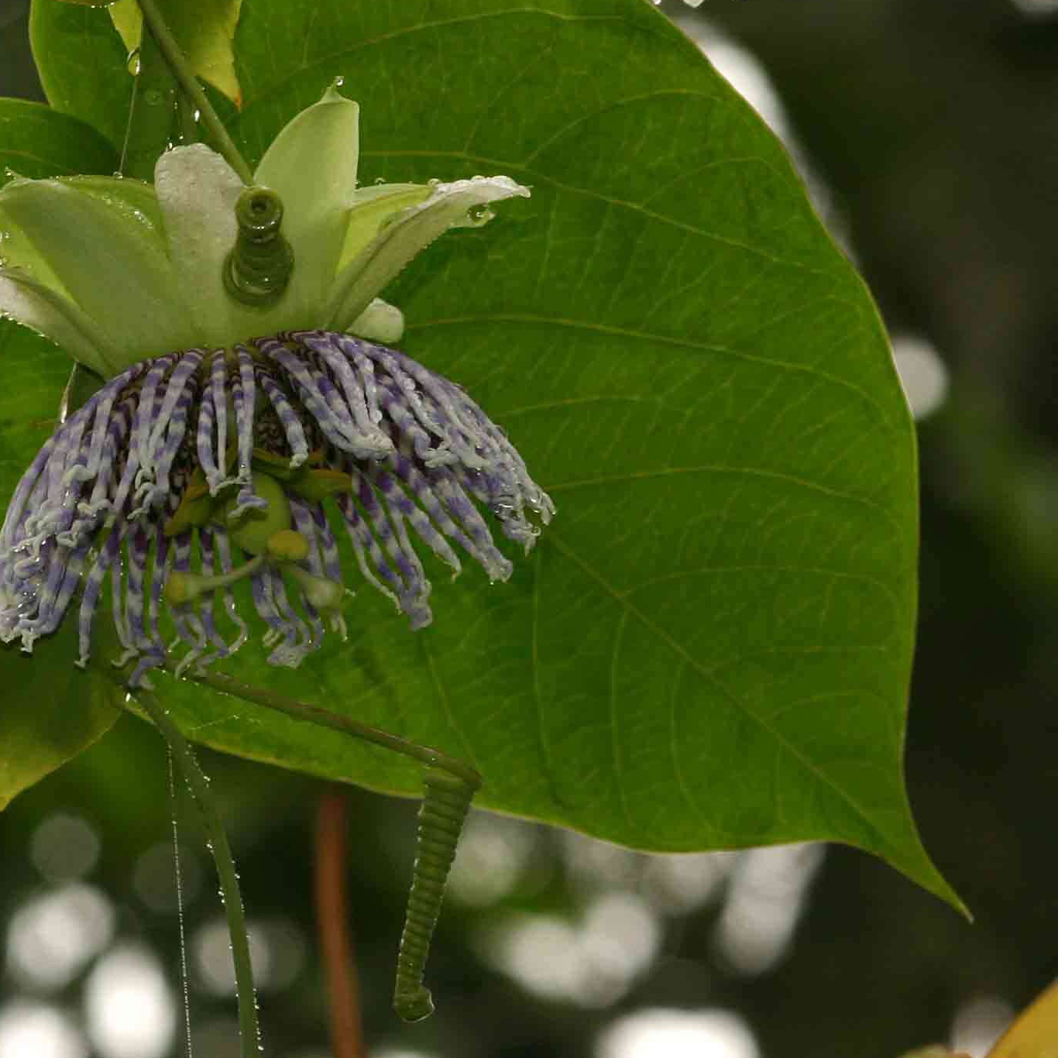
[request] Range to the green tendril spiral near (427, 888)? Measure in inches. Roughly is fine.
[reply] The camera is 17 inches from the green tendril spiral near (427, 888).
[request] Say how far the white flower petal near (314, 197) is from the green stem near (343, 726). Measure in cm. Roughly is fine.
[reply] roughly 7 centimeters
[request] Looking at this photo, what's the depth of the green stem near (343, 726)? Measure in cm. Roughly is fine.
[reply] It's roughly 45 centimeters from the lens.
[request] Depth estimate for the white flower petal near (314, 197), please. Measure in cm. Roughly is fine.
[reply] Maybe 46 centimeters.
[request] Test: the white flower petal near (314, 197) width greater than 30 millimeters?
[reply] No
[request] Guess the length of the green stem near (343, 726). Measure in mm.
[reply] It's 37 millimeters long.
